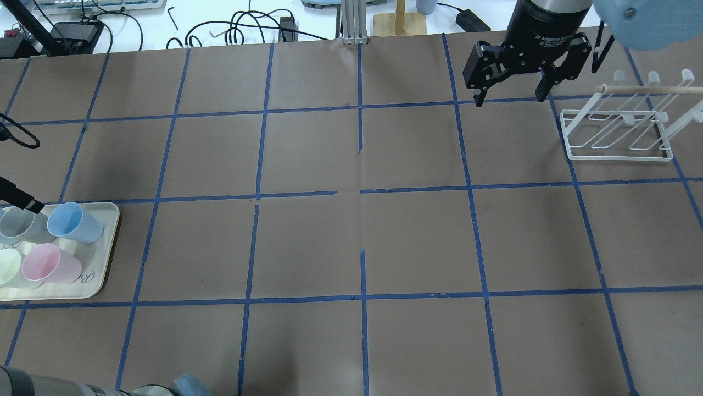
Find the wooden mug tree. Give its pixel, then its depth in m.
(399, 22), 1.144 m
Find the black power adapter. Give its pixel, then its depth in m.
(467, 20), 1.162 m
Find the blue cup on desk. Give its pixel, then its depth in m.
(425, 7), 1.179 m
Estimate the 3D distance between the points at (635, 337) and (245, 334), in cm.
75.2
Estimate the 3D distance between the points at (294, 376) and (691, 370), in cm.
73.2
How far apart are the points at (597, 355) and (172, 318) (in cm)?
83.5
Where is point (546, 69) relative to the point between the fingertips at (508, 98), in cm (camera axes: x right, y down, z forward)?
1.9, -1.9, -7.6
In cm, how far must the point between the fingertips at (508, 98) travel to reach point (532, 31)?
15.2
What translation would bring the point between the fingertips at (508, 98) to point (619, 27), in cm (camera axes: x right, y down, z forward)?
-3.8, 2.4, -29.3
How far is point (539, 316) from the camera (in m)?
0.749
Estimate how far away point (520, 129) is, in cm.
93.0
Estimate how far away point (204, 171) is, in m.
0.936
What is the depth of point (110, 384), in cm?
74.4
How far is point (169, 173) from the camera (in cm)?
93.8
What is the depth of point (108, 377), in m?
0.747
